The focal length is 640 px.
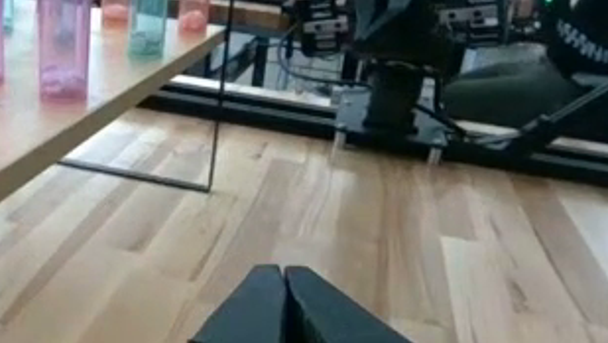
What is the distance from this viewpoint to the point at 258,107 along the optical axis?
805 millimetres

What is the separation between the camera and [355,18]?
666mm

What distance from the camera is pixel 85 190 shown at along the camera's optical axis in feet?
1.775

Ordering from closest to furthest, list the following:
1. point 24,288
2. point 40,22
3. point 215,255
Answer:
point 40,22, point 24,288, point 215,255

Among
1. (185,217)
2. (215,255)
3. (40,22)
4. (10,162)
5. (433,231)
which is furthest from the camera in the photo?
(433,231)

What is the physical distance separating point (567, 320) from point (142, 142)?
1.410 feet

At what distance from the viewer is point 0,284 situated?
1.288ft

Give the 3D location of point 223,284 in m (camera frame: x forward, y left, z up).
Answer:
(0.440, 0.057, -0.079)

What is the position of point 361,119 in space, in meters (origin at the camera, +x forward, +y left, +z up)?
(0.776, -0.065, 0.062)

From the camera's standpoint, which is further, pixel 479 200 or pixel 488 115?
pixel 488 115

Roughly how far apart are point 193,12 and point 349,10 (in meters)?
0.225

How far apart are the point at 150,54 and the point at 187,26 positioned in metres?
0.101

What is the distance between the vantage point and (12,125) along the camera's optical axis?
0.829 feet

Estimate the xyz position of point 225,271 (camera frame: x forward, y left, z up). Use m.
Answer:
(0.457, 0.058, -0.072)

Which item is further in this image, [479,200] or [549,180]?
[549,180]

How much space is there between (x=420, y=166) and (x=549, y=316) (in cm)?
28.4

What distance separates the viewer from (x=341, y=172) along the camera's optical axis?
2.222 feet

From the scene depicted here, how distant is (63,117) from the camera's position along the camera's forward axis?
27.0 cm

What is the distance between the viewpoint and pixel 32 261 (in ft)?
1.395

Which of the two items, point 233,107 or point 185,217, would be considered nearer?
point 185,217

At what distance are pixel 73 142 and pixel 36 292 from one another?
177 millimetres

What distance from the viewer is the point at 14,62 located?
33.8cm

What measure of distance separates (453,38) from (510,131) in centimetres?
22.6
